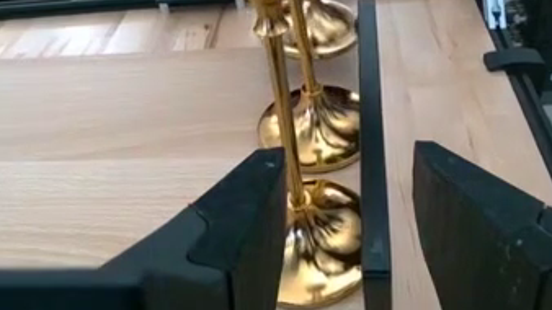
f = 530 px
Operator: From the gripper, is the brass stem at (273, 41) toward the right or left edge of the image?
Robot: Left
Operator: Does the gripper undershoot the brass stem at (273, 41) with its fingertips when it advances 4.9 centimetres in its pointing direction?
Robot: Yes
